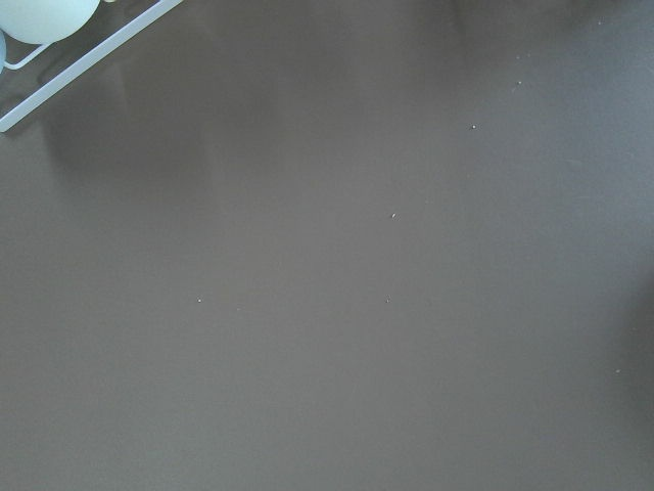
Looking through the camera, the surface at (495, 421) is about 35.7 cm away.
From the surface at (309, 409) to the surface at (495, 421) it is 14.0 cm.
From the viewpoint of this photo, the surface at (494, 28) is 35.3 cm away.
